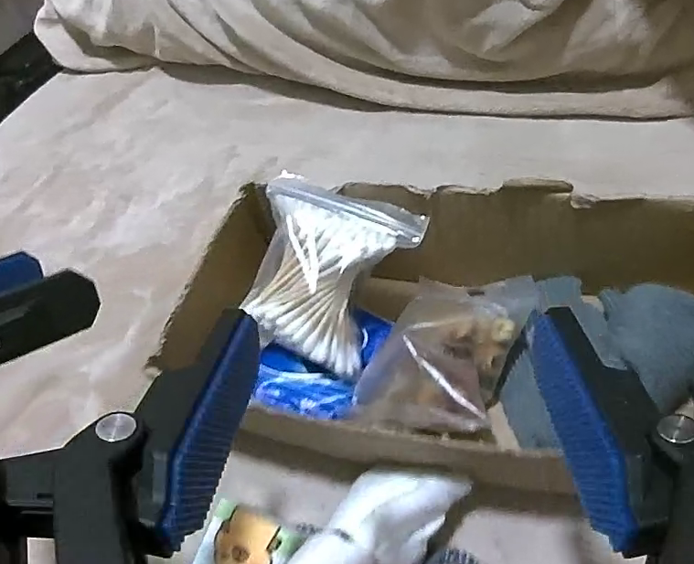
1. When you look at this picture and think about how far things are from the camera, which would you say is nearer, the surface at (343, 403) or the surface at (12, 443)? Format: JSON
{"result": "surface at (343, 403)"}
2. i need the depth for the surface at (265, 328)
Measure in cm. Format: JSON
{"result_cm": 27.6}
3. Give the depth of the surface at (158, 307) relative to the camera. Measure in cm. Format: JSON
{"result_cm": 37.0}
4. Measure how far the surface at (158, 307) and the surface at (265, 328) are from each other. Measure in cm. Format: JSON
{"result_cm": 12.9}
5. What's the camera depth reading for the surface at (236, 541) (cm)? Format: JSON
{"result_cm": 23.7}
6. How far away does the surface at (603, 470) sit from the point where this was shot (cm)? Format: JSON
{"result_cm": 7.7}
